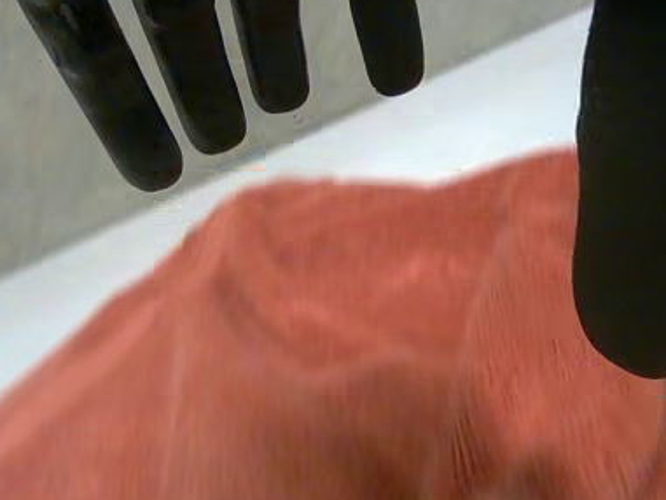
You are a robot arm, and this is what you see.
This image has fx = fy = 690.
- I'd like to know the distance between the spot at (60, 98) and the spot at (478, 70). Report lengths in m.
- 0.449m.
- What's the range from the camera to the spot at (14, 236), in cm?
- 70.4cm.
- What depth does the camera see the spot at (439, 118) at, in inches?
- 26.2in.
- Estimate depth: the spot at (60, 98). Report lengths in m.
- 0.684m.
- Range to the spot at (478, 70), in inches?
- 31.1in.
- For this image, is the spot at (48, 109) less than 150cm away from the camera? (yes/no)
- Yes.
